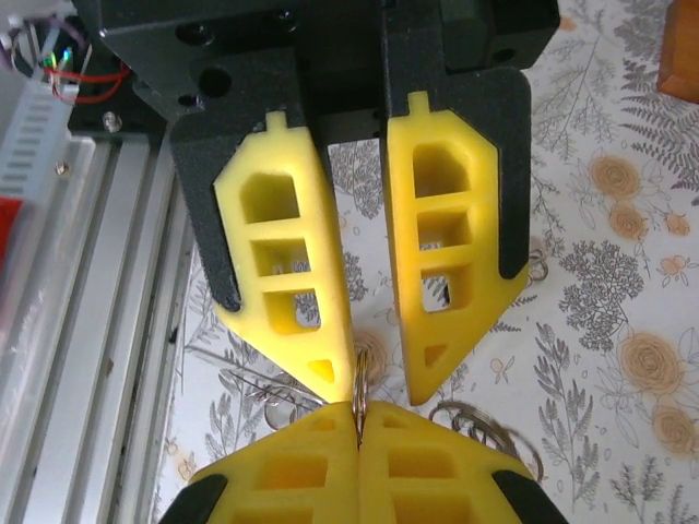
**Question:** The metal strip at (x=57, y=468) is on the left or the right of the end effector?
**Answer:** Left.

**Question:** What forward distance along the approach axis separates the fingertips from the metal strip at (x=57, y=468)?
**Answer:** Approx. 9.9 centimeters.

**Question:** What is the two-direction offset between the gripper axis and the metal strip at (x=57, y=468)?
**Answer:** 16.8 centimeters left, 13.6 centimeters down.

